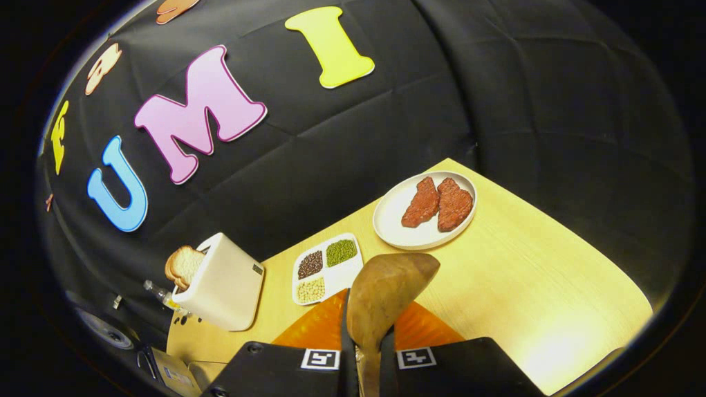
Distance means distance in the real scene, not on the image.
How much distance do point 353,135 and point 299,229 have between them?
14.11 inches

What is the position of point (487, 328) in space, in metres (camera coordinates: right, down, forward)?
(0.155, 0.177, 0.181)

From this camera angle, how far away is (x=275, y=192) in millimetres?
611

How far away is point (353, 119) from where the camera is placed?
0.591 m

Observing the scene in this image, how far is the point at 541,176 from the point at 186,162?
3.808ft

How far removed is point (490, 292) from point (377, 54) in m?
0.705

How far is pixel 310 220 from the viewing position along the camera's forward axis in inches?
26.43

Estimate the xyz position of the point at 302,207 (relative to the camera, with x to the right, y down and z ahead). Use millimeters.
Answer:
(-150, 30, 649)

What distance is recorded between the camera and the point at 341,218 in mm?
693

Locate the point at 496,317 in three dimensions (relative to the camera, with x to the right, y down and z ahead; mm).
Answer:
(168, 165, 187)

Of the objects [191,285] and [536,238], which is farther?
[191,285]

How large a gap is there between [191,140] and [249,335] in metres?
0.578

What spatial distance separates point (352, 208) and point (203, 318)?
553 mm

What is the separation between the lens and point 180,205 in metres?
0.539

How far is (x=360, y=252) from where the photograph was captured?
401mm

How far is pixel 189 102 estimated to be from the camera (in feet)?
1.436

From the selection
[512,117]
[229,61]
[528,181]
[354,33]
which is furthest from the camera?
[528,181]

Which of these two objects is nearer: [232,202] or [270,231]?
[232,202]

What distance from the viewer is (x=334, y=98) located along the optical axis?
554mm

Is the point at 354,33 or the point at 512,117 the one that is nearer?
the point at 354,33

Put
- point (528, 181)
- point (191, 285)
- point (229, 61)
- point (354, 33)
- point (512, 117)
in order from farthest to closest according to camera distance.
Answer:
1. point (528, 181)
2. point (512, 117)
3. point (354, 33)
4. point (229, 61)
5. point (191, 285)

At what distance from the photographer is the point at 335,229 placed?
1.735 ft

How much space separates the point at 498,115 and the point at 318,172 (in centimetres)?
63.1
